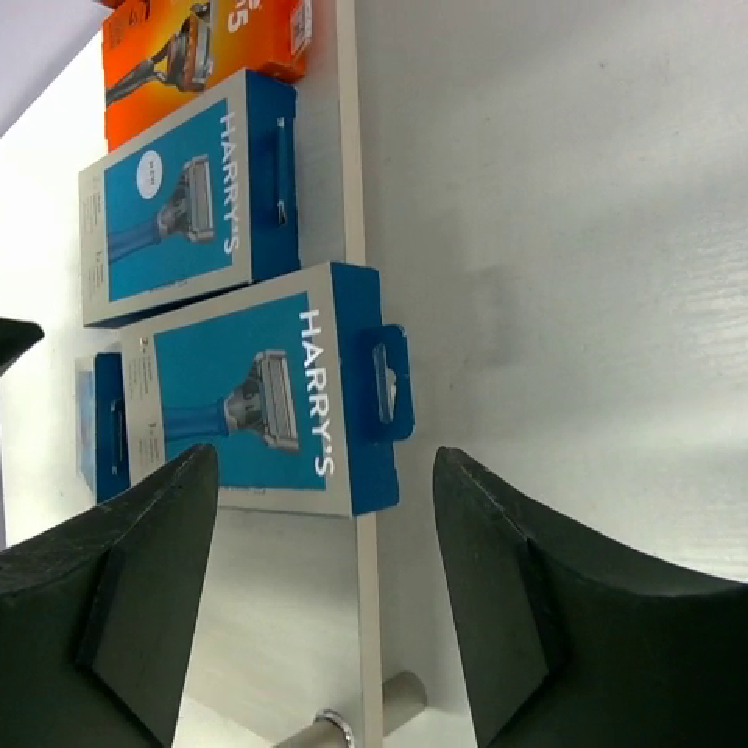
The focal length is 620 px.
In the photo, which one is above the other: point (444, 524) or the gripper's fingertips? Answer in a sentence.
In the photo, the gripper's fingertips are above point (444, 524).
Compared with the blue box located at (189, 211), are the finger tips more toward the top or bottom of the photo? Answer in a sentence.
The finger tips are nearer the bottom of the photo than the blue box located at (189, 211).
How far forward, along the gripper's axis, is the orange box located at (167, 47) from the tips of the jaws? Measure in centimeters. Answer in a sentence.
In the pointing direction, the distance still to close between the jaws and the orange box located at (167, 47) is 30.0 cm.
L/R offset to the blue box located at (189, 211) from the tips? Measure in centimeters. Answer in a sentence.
The lateral offset of the blue box located at (189, 211) from the gripper fingertips is 7.2 cm left.
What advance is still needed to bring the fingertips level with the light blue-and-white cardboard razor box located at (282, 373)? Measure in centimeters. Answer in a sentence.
Along the tool axis, the light blue-and-white cardboard razor box located at (282, 373) sits beyond the tool tip by 10.0 cm.
